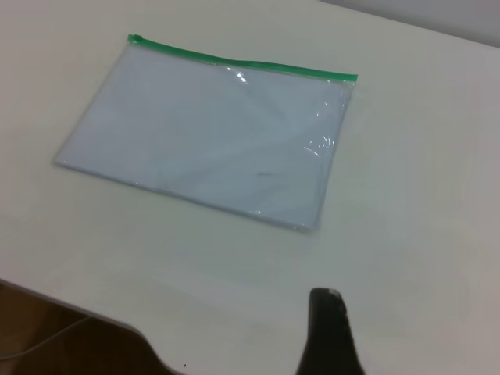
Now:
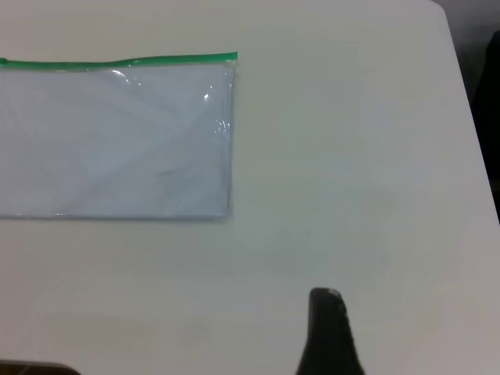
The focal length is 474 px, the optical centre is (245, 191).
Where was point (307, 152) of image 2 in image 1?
[407, 188]
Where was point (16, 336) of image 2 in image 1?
[96, 289]
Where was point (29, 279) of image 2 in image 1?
[119, 240]
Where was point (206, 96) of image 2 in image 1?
[318, 112]
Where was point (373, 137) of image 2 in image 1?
[479, 190]
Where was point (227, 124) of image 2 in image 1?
[332, 142]
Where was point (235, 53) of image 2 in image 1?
[355, 76]
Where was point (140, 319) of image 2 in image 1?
[210, 306]
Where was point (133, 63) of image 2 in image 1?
[254, 65]
